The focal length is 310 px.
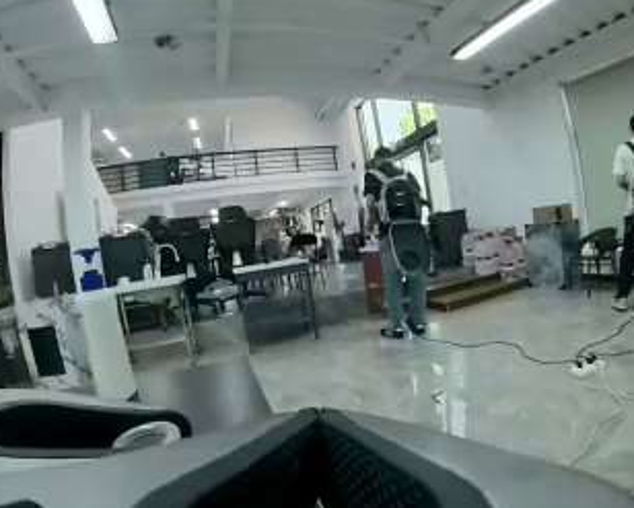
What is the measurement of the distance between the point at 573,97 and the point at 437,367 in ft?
12.89

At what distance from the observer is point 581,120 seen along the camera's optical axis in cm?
308.9

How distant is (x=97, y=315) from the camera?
1.112ft

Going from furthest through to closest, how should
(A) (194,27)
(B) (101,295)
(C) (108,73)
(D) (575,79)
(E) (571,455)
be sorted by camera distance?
(D) (575,79)
(C) (108,73)
(A) (194,27)
(E) (571,455)
(B) (101,295)

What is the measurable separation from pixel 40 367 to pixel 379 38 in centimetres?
446.2

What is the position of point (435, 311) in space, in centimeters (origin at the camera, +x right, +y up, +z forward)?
(131.5, -63.8, 328.7)

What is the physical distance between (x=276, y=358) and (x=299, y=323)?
735mm

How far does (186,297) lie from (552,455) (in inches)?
117.03

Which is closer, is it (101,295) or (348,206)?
(101,295)

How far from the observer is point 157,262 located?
9.709 ft

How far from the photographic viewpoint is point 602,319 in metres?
2.10

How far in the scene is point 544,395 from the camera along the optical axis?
4.505 feet

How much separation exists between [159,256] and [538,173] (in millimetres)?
4904

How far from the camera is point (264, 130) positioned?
15.222 ft

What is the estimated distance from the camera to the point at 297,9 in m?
2.28

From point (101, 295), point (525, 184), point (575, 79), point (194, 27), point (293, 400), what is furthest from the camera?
point (525, 184)

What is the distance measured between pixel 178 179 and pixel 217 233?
4.964ft

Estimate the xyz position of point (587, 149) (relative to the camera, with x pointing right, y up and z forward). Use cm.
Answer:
(344.2, 136.1, 311.1)

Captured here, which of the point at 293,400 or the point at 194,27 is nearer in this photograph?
the point at 293,400

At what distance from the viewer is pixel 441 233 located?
4594 mm

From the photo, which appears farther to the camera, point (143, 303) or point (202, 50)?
point (143, 303)

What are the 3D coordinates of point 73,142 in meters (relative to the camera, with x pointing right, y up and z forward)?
(-2.458, 1.134, 2.583)

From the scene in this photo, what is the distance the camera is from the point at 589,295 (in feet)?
9.09
